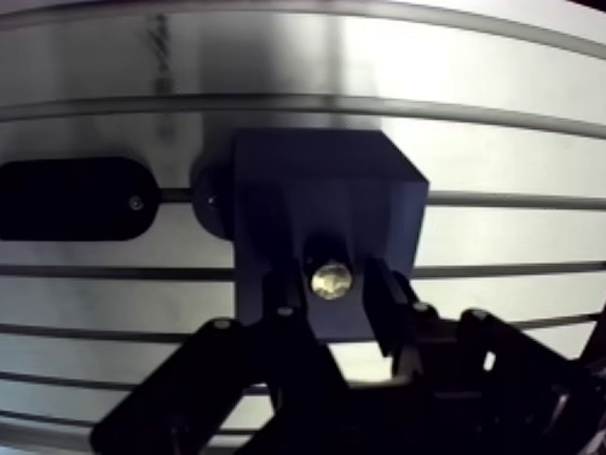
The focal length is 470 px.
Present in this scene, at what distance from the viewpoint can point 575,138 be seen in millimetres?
249

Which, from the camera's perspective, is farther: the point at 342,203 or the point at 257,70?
the point at 257,70

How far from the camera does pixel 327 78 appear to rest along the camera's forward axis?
0.219m

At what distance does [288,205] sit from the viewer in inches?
6.85

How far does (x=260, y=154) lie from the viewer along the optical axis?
19.1 cm

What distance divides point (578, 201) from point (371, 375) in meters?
0.191

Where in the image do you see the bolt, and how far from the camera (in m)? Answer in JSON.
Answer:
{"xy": [332, 281], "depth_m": 0.180}

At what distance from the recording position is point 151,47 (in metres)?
0.201

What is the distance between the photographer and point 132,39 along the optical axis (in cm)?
19.7

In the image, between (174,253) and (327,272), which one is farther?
(174,253)

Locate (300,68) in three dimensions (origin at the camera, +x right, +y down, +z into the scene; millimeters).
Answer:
(0, -77, 215)

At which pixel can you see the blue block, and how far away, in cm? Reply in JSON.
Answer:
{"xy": [328, 194], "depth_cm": 17.4}

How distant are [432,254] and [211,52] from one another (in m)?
0.171

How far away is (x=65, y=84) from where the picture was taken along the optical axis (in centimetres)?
20.2

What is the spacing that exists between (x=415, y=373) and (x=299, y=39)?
16.1cm

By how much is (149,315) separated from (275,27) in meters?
0.184

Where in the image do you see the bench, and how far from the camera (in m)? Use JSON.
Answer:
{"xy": [515, 242], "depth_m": 0.278}

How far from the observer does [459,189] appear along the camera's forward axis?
0.255m

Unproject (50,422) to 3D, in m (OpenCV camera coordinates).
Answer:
(-0.206, 0.164, 0.319)

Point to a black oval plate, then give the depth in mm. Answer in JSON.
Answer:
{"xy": [68, 200], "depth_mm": 219}
